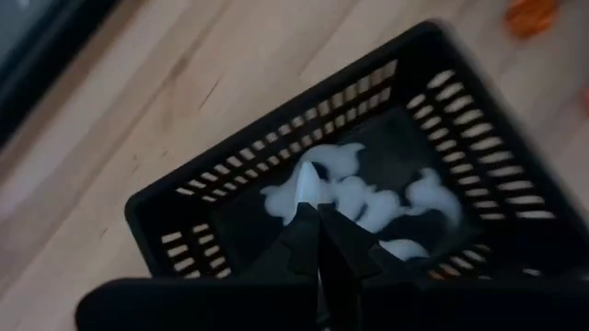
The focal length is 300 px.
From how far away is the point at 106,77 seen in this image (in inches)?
7.61

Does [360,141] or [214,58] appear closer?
[360,141]

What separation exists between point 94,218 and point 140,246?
0.296ft

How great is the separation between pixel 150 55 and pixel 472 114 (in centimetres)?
19.1

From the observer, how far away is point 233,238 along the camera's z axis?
16.8cm

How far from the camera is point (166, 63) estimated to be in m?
0.190

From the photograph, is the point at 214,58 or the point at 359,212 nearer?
the point at 359,212

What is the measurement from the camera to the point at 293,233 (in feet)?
0.261

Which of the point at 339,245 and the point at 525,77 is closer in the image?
the point at 339,245

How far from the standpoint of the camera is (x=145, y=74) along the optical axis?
0.625 ft

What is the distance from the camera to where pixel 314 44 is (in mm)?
180

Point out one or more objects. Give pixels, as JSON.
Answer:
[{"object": "black mesh basket", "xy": [460, 119]}]

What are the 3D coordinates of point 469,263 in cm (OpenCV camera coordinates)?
(8.3, 4.6, 14.2)

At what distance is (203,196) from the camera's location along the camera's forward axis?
0.152 m

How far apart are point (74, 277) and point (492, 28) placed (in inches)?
11.43

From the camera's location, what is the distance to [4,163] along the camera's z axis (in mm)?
195

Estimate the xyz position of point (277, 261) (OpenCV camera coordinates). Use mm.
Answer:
(-4, 20, 65)
